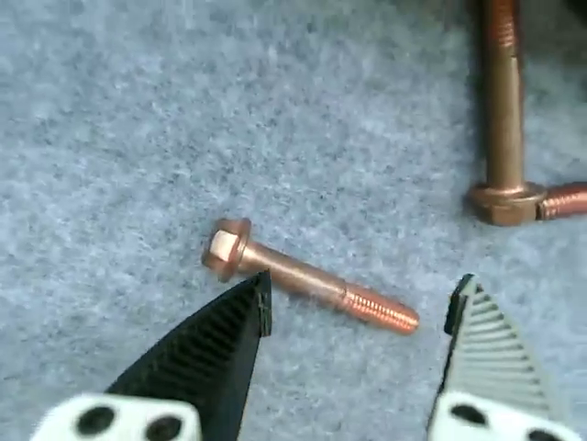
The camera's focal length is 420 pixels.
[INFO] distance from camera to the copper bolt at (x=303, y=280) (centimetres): 13.0
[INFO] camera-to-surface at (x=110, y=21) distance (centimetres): 10.5
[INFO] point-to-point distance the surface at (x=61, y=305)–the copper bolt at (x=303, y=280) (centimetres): 7.8
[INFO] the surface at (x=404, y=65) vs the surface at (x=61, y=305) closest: surface at (x=404, y=65)
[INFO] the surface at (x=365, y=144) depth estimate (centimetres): 11.8
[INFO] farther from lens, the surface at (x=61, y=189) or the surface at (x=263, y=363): surface at (x=263, y=363)
